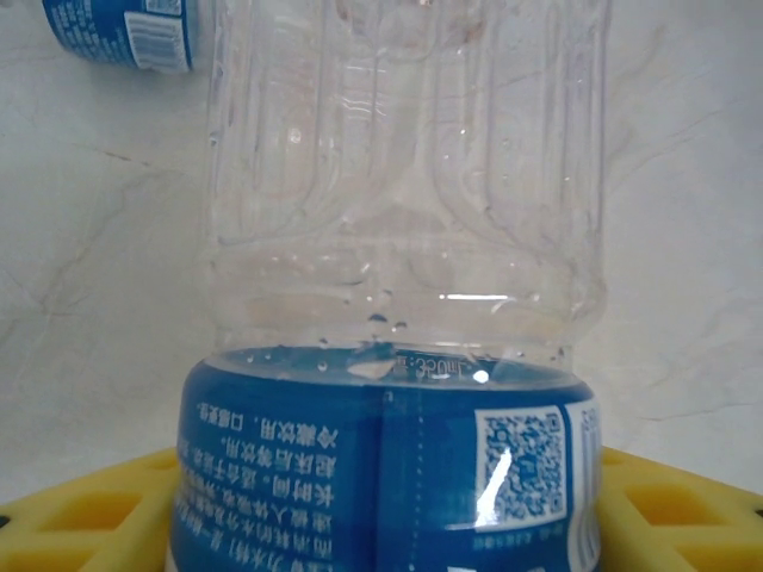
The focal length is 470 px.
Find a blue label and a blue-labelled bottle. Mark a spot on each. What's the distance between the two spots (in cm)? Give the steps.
Blue label: pixel (147, 35), depth ≈ 16.8 cm
Blue-labelled bottle: pixel (388, 416), depth ≈ 4.8 cm
Difference in the image plane ≈ 13.4 cm
Depth difference = 16.8 - 4.8 = 12.0 cm
Distance = sqrt(difference in the image plane^2 + depth difference^2) = sqrt(13.4^2 + 12.0^2) = 18.0 cm
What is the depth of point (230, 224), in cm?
20.3
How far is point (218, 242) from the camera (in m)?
0.199
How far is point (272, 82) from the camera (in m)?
0.225
